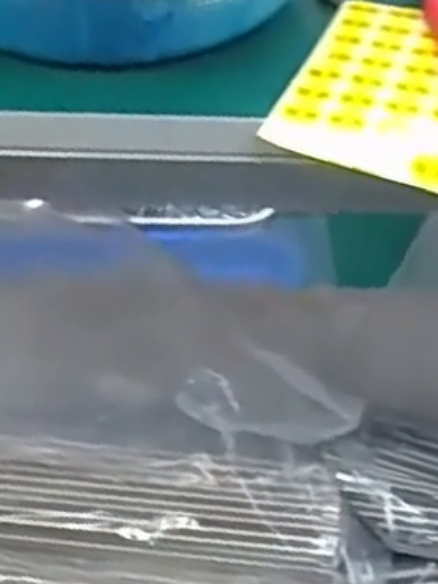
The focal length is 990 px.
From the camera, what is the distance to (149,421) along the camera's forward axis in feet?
2.24

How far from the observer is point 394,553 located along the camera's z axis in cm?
70.7

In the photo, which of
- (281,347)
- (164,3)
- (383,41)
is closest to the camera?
(164,3)

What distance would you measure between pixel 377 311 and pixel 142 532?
227 mm

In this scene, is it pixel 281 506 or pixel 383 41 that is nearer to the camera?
pixel 383 41

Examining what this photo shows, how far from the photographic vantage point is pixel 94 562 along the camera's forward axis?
0.71 metres

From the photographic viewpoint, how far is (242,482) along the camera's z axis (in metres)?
0.71

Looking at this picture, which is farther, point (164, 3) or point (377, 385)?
point (377, 385)

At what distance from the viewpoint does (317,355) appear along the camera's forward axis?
715 mm

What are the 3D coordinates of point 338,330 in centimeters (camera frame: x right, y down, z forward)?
(8.4, 2.8, 71.3)

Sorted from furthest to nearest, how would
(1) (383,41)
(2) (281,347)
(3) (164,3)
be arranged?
(2) (281,347)
(1) (383,41)
(3) (164,3)

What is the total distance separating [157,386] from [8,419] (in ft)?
0.38

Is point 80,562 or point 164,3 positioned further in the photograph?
point 80,562

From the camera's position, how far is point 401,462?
73.8 cm

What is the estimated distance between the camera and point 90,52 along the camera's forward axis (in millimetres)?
505

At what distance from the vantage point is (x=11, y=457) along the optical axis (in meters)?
0.71

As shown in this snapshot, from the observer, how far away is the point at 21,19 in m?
0.49

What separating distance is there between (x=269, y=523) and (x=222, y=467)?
0.168 ft

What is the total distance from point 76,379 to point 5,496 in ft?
0.39

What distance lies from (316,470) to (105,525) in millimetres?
157

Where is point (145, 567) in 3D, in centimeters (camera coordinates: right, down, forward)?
(-5.3, 19.7, 70.2)

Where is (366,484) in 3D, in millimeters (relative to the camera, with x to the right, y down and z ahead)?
(106, 139, 724)

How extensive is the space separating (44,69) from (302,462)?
13.60 inches
